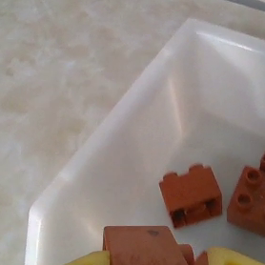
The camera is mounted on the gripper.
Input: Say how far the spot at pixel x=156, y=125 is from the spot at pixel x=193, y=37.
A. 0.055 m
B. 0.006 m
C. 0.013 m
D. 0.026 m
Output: A
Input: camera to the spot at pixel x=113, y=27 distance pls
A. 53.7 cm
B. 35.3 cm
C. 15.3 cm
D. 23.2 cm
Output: B
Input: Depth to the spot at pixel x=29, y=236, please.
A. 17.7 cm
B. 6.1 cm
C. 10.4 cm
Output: A
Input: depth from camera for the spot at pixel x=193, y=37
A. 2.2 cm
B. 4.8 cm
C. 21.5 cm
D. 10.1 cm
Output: C
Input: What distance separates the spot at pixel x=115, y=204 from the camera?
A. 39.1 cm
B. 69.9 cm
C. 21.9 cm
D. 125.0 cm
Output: C
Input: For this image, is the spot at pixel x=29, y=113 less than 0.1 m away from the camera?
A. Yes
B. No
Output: B
